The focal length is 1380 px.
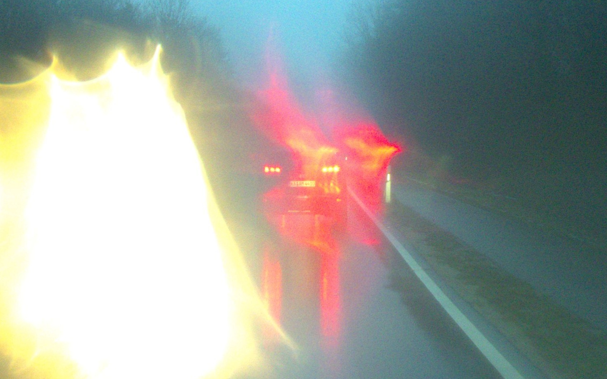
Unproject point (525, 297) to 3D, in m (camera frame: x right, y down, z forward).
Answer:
(2.30, 1.12, 14.32)

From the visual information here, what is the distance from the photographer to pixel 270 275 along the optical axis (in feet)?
83.7

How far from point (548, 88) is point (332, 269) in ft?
80.9

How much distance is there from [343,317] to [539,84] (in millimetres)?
25057

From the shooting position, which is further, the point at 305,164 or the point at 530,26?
the point at 530,26

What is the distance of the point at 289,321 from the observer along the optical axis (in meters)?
25.4

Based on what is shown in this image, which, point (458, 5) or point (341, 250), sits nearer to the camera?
point (341, 250)

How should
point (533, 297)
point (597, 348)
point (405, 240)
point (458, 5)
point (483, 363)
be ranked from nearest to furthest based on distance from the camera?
point (483, 363) < point (597, 348) < point (533, 297) < point (405, 240) < point (458, 5)

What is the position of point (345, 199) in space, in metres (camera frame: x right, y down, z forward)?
(0.77, 0.18, 25.43)

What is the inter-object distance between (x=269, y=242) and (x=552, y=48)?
25233 mm

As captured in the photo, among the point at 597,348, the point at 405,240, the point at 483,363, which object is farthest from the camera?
the point at 405,240

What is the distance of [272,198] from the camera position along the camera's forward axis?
25.4 meters

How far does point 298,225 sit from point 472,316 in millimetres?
12956

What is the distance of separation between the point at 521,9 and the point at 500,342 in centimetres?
3896

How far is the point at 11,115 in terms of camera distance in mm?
55081

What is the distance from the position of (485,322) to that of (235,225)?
1405 cm

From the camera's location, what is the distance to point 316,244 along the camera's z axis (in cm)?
2562

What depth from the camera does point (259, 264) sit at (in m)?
25.5

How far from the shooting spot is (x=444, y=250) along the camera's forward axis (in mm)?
21724

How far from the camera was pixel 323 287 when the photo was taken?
25425mm

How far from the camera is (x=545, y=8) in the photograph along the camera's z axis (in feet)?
158

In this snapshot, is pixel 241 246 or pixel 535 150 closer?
pixel 241 246

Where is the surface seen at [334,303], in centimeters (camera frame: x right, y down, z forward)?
(58, 209, 2546)
